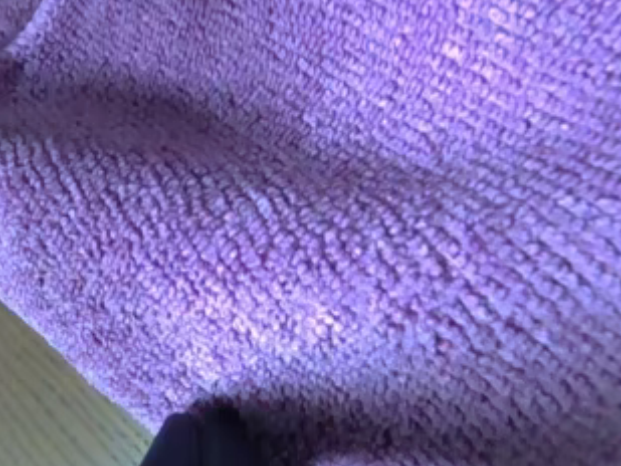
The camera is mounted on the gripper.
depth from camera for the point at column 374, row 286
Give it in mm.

That's 78 mm.

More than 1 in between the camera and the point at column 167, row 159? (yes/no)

Yes.

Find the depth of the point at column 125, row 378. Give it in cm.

The point at column 125, row 378 sits about 9.4 cm away.

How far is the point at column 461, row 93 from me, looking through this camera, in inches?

I'd estimate 3.4 in.

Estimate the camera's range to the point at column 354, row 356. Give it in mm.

Around 79 mm.

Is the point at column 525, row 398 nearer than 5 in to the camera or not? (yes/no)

Yes.

